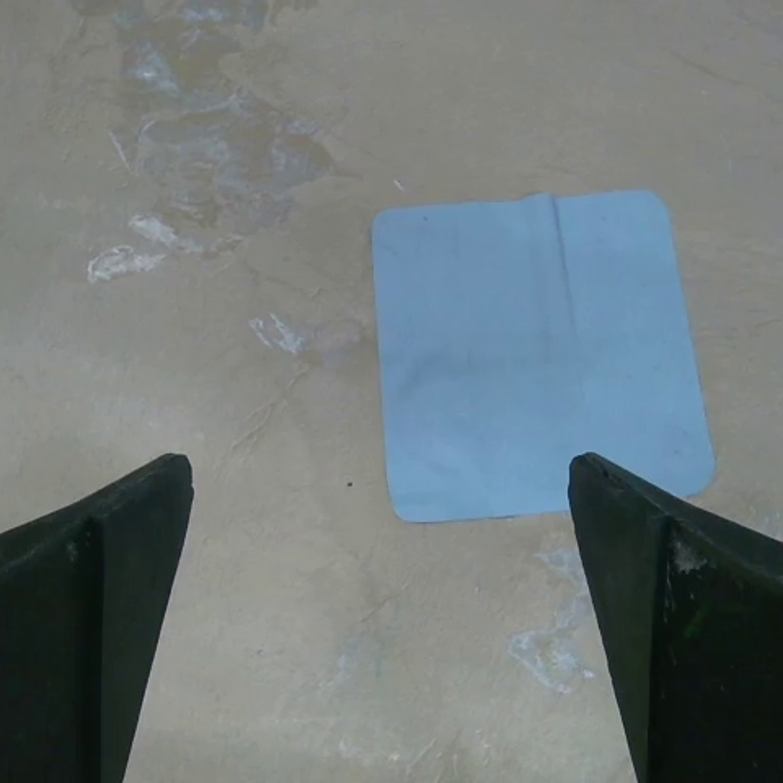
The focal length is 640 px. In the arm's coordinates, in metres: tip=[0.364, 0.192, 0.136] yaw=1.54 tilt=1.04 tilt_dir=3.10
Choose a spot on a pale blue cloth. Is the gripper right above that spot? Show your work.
Pale blue cloth: at (534, 341)
Where the gripper would land: (380, 478)
Gap right in the picture ≈ 0.066 m
Gap up in the picture ≈ 0.058 m
Picture right, in the arm's axes = (cos(yaw), sin(yaw)) = (cos(1.54), sin(1.54)) = (0.031, 1.000)
Picture up, in the arm's axes = (-sin(yaw), cos(yaw)) = (-1.000, 0.031)
Move = gap right × picture right + gap up × picture up = 0.066 × (0.031, 1.000) + 0.058 × (-1.000, 0.031) = (-0.056, 0.068) m
Target = tip + move = (0.364, 0.192) + (-0.056, 0.068) = (0.308, 0.260) m
Length of the move = √((-0.056)² + 0.068²) = 0.088 m
Lined up (within 0.02 m)? 0.088 ≥ 0.02, so no
